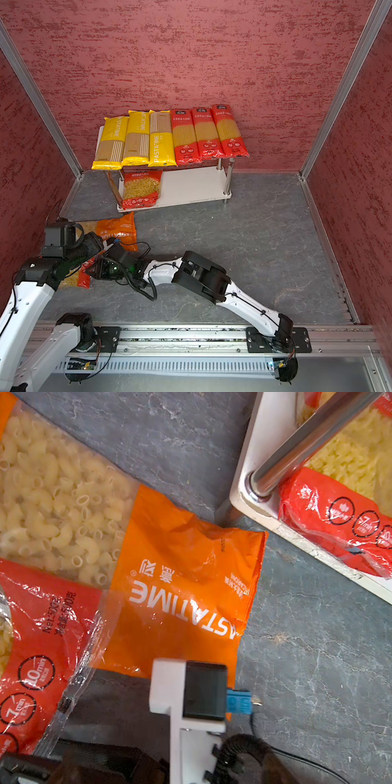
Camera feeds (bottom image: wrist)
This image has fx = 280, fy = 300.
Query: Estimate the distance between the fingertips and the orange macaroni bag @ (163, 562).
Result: The straight-line distance between the gripper tips and the orange macaroni bag @ (163, 562) is 152 millimeters.
